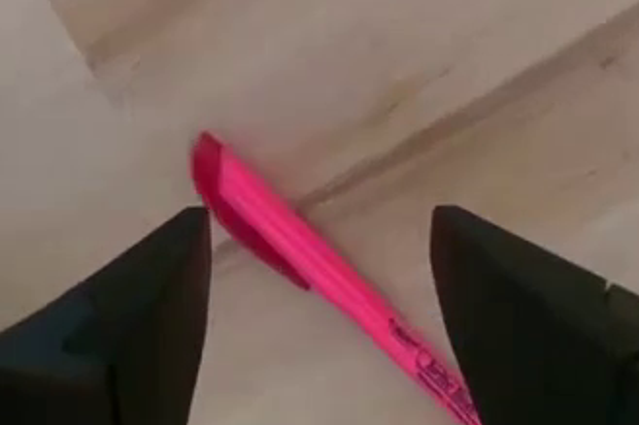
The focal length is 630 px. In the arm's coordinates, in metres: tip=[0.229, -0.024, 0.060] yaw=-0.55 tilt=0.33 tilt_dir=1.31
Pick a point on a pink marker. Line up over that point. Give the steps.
Pink marker: pixel (261, 222)
Where the gripper would land: (330, 186)
Error right in the image ≈ -0.020 m
Error up in the image ≈ -0.010 m
Image right, in the arm's axes = (cos(yaw), sin(yaw)) = (cos(-0.55), sin(-0.55)) = (0.853, -0.523)
Image up, in the arm's axes = (-sin(yaw), cos(yaw)) = (0.523, 0.853)
Move = error right × image right + error up × image up = -0.020 × (0.853, -0.523) + (-0.010) × (0.523, 0.853) = (-0.022, 0.002) m
Goal = tip + move = (0.229, -0.024) + (-0.022, 0.002) = (0.207, -0.022) m
Distance to move = √((-0.022)² + 0.002²) = 0.022 m
Already lined up (within 0.02 m)? 0.022 ≥ 0.02, so no
